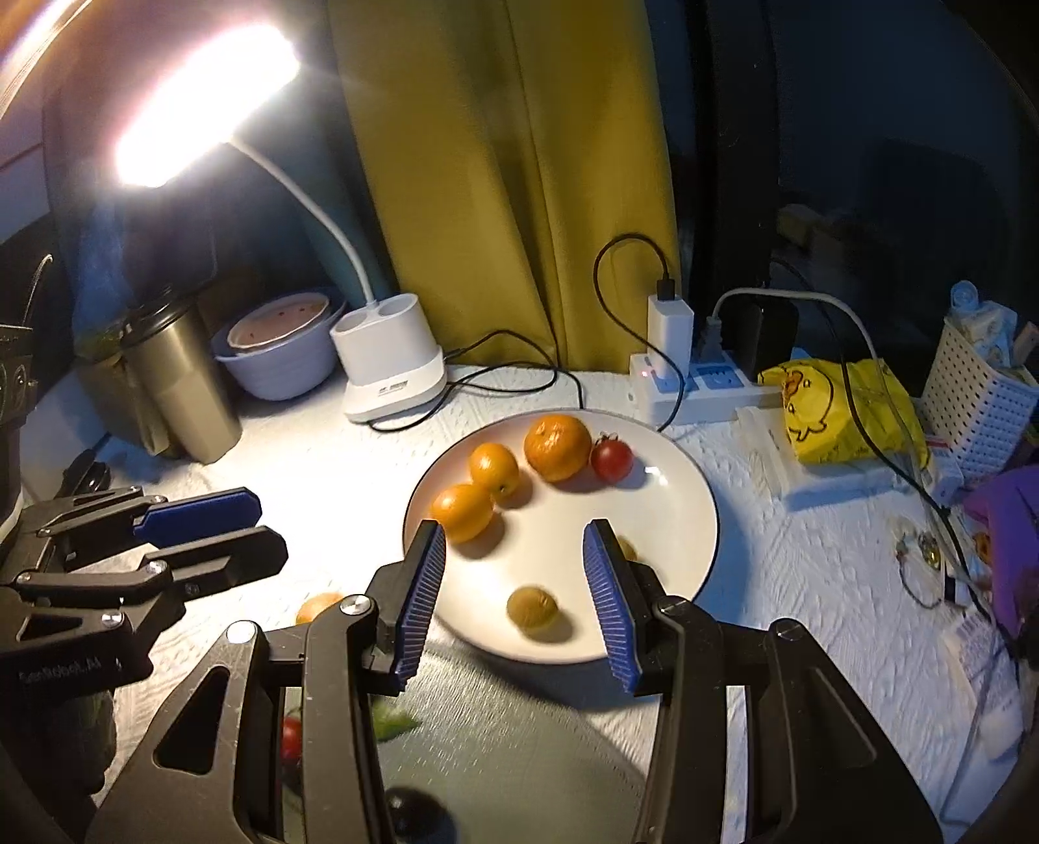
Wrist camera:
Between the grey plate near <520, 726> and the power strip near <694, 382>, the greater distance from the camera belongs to the power strip.
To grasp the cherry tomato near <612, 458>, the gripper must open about 3.0cm.
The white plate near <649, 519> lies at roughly 23.1cm from the camera.
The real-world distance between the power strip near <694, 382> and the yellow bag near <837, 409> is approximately 12.2cm.
